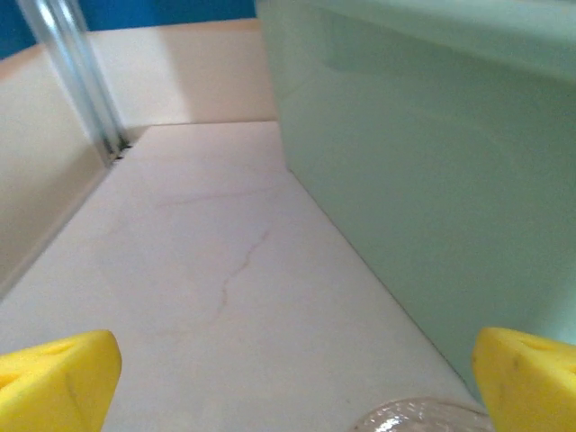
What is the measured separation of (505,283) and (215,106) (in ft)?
1.422

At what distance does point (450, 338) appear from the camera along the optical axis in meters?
0.198

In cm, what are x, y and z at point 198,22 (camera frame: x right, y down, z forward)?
(-10.8, -23.1, 42.1)

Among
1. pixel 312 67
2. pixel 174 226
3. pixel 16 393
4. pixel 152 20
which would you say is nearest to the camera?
pixel 16 393

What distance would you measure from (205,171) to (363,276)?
223mm

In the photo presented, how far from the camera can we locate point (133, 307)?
264 mm

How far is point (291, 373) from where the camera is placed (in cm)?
21.4

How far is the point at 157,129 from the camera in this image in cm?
50.0

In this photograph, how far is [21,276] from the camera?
1.004 ft

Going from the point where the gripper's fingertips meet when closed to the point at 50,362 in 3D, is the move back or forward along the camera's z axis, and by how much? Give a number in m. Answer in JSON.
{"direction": "back", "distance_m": 0.020}

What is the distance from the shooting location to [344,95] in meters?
0.205

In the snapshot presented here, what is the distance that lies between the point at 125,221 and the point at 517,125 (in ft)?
1.086

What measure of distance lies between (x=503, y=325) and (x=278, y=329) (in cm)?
13.6

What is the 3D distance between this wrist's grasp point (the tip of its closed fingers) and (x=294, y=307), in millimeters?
161

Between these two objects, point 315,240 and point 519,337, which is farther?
point 315,240

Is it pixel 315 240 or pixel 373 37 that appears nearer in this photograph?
pixel 373 37

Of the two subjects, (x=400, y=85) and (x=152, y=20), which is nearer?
(x=400, y=85)

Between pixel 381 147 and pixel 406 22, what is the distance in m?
0.078

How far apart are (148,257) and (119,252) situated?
3.0cm

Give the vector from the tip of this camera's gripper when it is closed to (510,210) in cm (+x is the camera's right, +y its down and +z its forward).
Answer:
(7.6, -3.7, 3.0)

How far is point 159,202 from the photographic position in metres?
0.364

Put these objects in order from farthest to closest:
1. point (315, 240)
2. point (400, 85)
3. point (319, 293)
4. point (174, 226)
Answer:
point (174, 226), point (315, 240), point (319, 293), point (400, 85)

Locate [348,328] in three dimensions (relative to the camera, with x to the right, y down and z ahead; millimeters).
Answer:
(40, 75, 234)

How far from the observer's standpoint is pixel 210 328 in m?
0.244

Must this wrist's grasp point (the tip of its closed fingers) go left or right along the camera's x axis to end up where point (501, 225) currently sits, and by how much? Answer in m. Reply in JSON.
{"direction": "right", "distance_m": 0.077}

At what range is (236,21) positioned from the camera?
1.364 ft

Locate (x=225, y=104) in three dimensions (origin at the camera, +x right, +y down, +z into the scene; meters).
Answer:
(-0.086, -0.152, 0.485)
